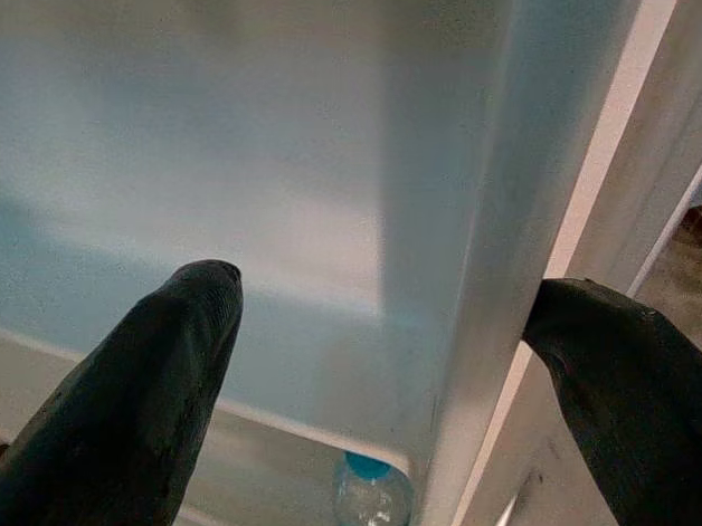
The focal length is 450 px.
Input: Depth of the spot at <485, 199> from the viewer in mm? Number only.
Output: 77
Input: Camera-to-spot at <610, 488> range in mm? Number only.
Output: 70
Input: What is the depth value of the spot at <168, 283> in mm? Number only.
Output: 87
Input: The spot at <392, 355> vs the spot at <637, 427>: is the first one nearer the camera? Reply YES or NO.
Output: NO
